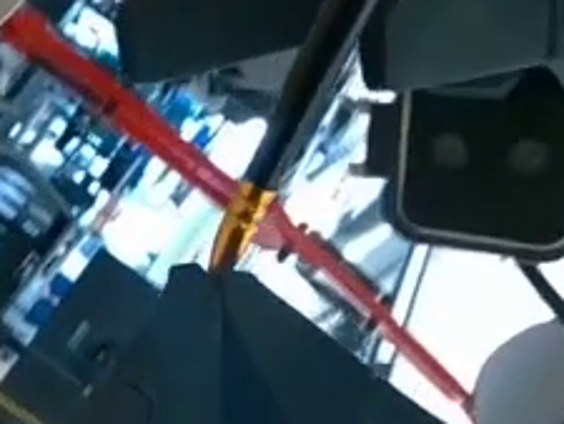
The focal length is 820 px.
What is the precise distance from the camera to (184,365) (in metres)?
0.077

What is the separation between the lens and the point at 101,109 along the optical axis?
0.513 metres

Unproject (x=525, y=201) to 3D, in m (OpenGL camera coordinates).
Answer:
(0.057, 0.003, -0.206)

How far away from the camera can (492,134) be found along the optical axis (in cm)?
20.8

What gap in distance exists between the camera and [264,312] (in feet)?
0.299

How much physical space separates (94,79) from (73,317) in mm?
2460

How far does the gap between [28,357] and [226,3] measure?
281.6 centimetres

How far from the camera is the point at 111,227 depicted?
317.1 centimetres

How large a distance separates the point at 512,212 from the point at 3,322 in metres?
2.816

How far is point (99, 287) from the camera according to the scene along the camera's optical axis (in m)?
2.891

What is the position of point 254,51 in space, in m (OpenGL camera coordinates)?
(-0.006, 0.031, -0.159)

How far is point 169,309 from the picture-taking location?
0.297 feet

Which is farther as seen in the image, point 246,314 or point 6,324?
point 6,324

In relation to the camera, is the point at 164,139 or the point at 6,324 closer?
the point at 164,139

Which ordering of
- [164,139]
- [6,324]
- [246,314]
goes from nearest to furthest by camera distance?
[246,314] → [164,139] → [6,324]

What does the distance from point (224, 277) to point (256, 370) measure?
26 mm

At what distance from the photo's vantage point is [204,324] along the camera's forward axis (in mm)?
87

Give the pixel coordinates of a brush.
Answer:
(322, 43)
